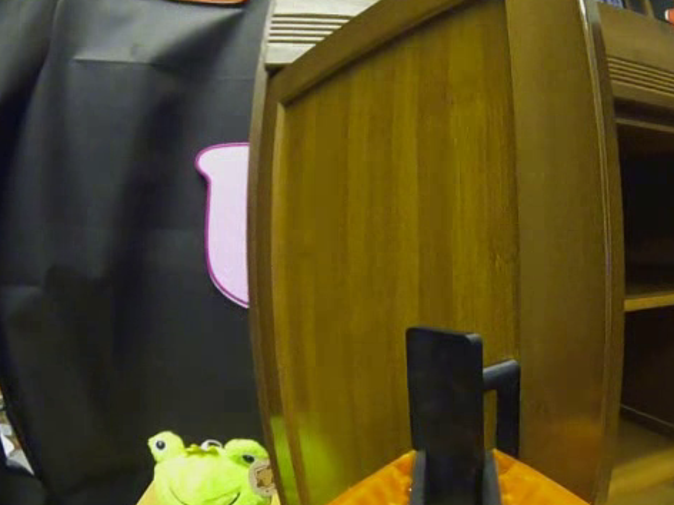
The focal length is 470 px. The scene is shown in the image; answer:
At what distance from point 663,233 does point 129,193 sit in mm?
820

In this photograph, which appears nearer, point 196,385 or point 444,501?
point 444,501

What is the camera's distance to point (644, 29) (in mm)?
383

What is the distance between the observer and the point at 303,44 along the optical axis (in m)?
0.350

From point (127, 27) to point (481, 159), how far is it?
2.503ft

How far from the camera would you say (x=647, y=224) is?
58.0cm

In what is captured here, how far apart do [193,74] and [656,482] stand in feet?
3.305

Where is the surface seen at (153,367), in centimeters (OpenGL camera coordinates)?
(-31.4, -21.0, -69.9)

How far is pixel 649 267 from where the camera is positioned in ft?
1.913

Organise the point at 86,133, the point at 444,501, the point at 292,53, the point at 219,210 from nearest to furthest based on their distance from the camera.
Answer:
the point at 444,501
the point at 292,53
the point at 86,133
the point at 219,210

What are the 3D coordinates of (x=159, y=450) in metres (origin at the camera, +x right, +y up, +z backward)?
(-0.220, -0.252, -0.458)

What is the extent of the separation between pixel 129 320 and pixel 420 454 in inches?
26.18

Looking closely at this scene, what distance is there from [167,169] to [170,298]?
0.235 meters

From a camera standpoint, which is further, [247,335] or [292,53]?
[247,335]

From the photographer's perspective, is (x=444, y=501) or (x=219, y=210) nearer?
(x=444, y=501)

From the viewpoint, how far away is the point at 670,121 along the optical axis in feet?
1.284

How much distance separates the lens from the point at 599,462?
0.109 meters

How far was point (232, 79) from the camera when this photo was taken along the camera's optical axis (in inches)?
29.33

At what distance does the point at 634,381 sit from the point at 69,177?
3.193ft

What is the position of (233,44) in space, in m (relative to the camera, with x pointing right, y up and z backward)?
(-0.210, 0.419, -0.744)

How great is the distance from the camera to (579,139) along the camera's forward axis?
118 millimetres

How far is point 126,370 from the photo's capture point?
0.671 meters

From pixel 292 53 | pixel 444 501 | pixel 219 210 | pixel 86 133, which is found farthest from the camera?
pixel 219 210
